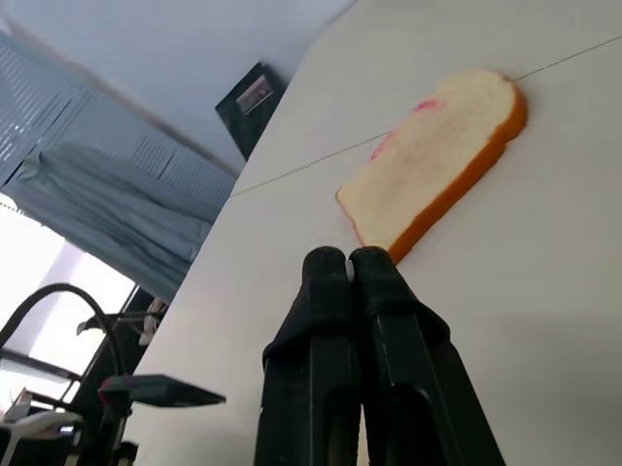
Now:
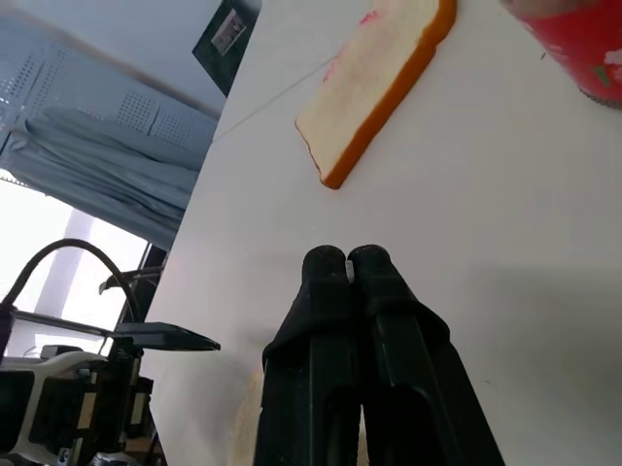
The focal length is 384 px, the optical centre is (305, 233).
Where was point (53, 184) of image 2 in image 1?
[53, 217]
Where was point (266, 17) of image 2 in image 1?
[298, 88]
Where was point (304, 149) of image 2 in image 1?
[344, 222]
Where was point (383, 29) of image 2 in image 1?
[444, 119]
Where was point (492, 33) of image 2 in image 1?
[575, 141]
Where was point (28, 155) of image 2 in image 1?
[35, 186]
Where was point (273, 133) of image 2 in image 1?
[305, 200]
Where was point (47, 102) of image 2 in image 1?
[64, 137]
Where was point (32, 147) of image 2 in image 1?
[41, 178]
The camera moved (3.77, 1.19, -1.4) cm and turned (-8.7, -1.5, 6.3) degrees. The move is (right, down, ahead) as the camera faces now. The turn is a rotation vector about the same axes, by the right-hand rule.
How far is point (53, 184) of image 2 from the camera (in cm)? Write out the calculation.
In image 1: (53, 217)
Lens distortion: small
Corrected for the turn = (53, 217) rotated by (8.7, 1.5, -6.3) degrees = (61, 186)
Disparity in x = 61 - 53 = 8 px, too small to triangulate
Estimated depth ≈ 126.7 cm
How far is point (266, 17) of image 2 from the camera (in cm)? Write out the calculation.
In image 1: (298, 88)
Lens distortion: small
Corrected for the turn = (298, 88) rotated by (8.7, 1.5, -6.3) degrees = (288, 18)
Disparity in x = 288 - 266 = 22 px
Pixels from centre = 288 - 305 = -17 px
Depth = (focal length * move right - pixels from centre * move ahead) / disparity = (384 * 3.77 - (-17) * (-1.4)) / 22 = (1447.68 - 23.8) / 22 = 1423.88 / 22 = 64.7 cm
